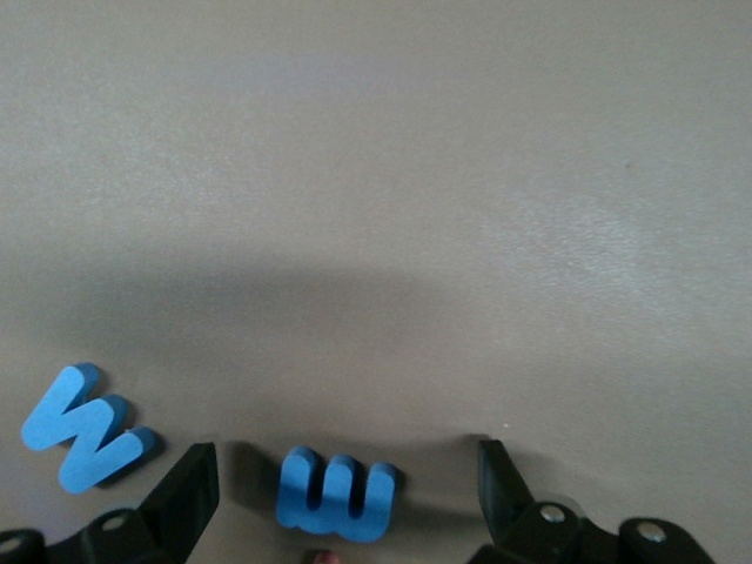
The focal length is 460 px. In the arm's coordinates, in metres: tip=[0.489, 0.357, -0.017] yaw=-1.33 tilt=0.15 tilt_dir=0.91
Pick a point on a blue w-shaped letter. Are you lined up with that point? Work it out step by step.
Blue w-shaped letter: at (64, 416)
Going straight down, the gripper lands at: (348, 449)
Error right in the picture ~ -0.092 m
Error up in the picture ~ 0.018 m
Picture right, in the arm's axes = (cos(yaw), sin(yaw)) = (cos(-1.33), sin(-1.33)) = (0.238, -0.971)
Picture up, in the arm's axes = (-sin(yaw), cos(yaw)) = (0.971, 0.238)
Move = error right * picture right + error up * picture up = -0.092 * (0.238, -0.971) + 0.018 * (0.971, 0.238) = (-0.004, 0.094) m
Target = tip + move = (0.489, 0.357) + (-0.004, 0.094) = (0.485, 0.451) m
Length of the move = sqrt((-0.004)**2 + 0.094**2) = 0.094 m
Lined up (within 0.02 m)? 0.094 >= 0.02, so no
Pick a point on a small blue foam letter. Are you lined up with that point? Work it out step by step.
Small blue foam letter: at (364, 523)
Going straight down, the gripper lands at: (348, 449)
Error right in the picture ~ 0.008 m
Error up in the picture ~ -0.015 m
Picture right, in the arm's axes = (cos(yaw), sin(yaw)) = (cos(-1.33), sin(-1.33)) = (0.238, -0.971)
Picture up, in the arm's axes = (-sin(yaw), cos(yaw)) = (0.971, 0.238)
Move = error right * picture right + error up * picture up = 0.008 * (0.238, -0.971) + (-0.015) * (0.971, 0.238) = (-0.013, -0.011) m
Target = tip + move = (0.489, 0.357) + (-0.013, -0.011) = (0.476, 0.346) m
Length of the move = sqrt((-0.013)**2 + (-0.011)**2) = 0.017 m
Lined up (within 0.02 m)? 0.017 < 0.02, so yes
